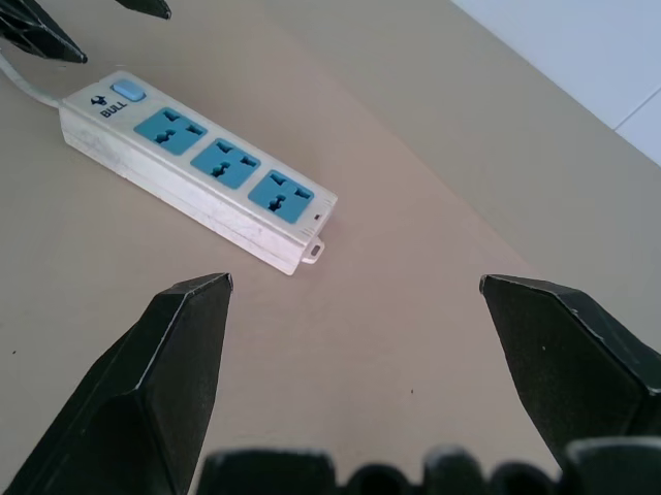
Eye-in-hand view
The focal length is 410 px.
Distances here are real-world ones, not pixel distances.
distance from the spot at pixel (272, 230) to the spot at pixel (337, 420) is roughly 119 millimetres
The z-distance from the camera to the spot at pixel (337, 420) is 234 millimetres.
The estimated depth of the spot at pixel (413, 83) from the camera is 491 millimetres.
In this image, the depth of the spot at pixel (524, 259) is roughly 383 millimetres.
